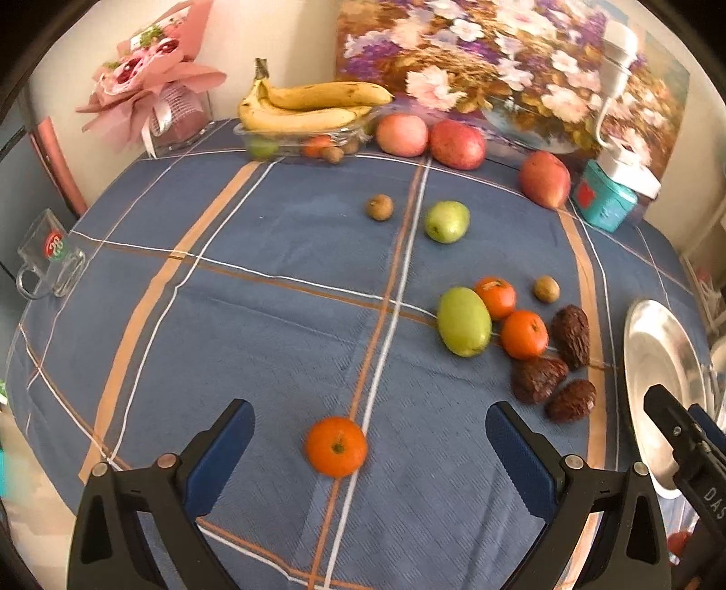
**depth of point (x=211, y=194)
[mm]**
294 millimetres

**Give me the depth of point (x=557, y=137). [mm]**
282 millimetres

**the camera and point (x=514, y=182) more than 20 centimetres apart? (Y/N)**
Y

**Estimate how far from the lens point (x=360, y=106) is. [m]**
0.298 metres

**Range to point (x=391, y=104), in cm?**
32.9 centimetres

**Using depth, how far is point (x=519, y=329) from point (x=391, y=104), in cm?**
36.9 centimetres

